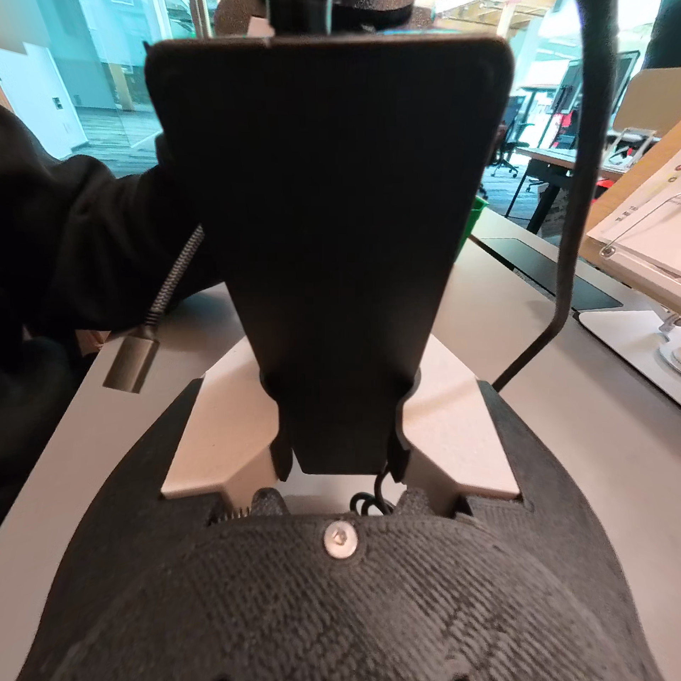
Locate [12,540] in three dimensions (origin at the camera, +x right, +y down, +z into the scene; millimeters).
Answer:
(-195, 119, 170)

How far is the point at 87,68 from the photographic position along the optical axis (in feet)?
12.500

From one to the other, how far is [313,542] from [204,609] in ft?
0.058

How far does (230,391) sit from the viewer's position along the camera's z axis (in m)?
0.085

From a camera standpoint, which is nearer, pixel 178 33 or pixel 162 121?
pixel 162 121

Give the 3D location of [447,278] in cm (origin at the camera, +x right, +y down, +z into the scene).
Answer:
(2.3, -1.3, 6.1)

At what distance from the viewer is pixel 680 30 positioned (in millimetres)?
1146

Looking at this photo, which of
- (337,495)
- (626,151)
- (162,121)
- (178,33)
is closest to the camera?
(162,121)

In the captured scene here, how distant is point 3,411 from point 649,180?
2.096 feet

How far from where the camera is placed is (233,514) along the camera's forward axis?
67mm

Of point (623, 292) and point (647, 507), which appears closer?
point (647, 507)

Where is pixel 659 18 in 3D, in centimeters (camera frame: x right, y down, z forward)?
(133.2, -134.4, 119.4)

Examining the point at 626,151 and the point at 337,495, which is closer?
the point at 337,495

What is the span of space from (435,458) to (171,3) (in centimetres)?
696.4

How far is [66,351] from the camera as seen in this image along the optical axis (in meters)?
0.317

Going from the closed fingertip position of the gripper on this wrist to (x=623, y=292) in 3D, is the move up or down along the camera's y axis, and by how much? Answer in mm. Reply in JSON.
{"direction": "up", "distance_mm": 64}

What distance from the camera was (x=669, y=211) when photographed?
282mm

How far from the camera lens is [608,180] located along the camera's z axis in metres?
1.534

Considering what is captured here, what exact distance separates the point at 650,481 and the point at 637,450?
1.14 inches

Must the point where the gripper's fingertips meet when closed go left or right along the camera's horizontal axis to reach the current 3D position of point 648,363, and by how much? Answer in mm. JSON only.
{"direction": "right", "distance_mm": 358}

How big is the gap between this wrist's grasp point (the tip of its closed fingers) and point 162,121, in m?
0.117

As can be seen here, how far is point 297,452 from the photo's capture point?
120mm

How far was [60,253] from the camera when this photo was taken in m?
0.259

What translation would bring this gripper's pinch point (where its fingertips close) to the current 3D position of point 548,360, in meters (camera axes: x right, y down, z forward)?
(0.238, 0.037, 0.175)

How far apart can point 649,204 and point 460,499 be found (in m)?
0.417

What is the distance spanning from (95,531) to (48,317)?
1.123ft

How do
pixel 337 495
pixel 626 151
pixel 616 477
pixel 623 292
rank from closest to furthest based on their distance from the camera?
pixel 337 495 → pixel 616 477 → pixel 623 292 → pixel 626 151
